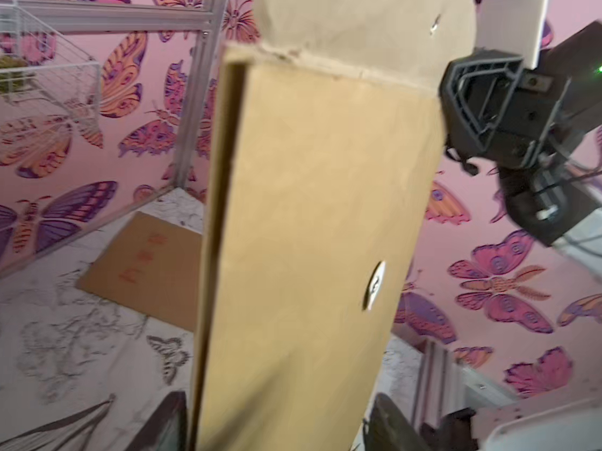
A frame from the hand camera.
[INFO] fingertip-to-file bag at pixel (312, 227) lateral offset: 0.3 inches to the right
[INFO] EE vertical move in image to aim at the file bag at pixel (312, 227): Up
[INFO] fingertips to the file bag at pixel (312, 227) along approach axis: 0.5 inches
